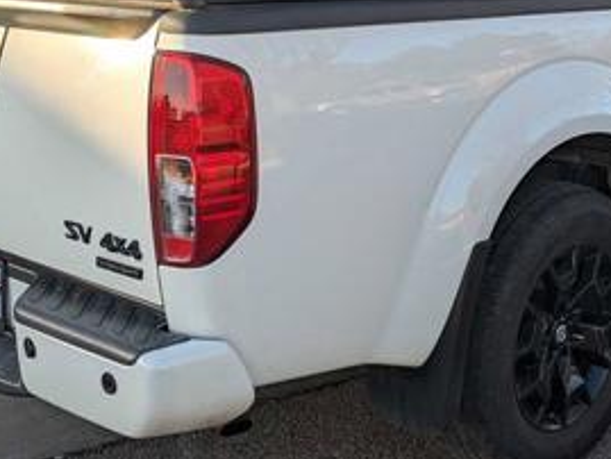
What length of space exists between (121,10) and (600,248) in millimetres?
1531

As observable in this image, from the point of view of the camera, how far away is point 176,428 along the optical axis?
2.37 meters

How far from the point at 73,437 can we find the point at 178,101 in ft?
5.63

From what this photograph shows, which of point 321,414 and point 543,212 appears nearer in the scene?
point 543,212

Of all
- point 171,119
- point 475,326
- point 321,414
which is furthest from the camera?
point 321,414

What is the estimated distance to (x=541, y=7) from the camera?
2.86m

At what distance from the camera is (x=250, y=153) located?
230 cm

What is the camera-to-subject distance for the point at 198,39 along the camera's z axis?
7.33 ft

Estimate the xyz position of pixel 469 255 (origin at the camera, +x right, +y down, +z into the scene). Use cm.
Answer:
(41, 7, 274)

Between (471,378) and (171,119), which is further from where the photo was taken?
(471,378)

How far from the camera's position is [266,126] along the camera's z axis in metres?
2.30

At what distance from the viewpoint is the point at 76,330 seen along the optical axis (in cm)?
246

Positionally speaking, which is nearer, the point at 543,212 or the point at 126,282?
the point at 126,282

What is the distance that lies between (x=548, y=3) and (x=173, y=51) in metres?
1.14

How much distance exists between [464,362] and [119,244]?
0.96 m

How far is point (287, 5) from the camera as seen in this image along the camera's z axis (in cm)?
234

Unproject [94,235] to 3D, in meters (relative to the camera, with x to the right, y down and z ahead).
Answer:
(-0.46, 0.01, 2.50)

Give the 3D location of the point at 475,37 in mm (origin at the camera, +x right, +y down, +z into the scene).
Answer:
(419, -473, 2671)

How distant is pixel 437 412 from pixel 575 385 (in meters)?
0.60

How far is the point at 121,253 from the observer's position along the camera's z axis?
244 cm

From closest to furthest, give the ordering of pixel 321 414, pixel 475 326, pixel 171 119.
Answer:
pixel 171 119 < pixel 475 326 < pixel 321 414

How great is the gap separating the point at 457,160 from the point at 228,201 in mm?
654

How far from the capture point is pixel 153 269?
238 cm
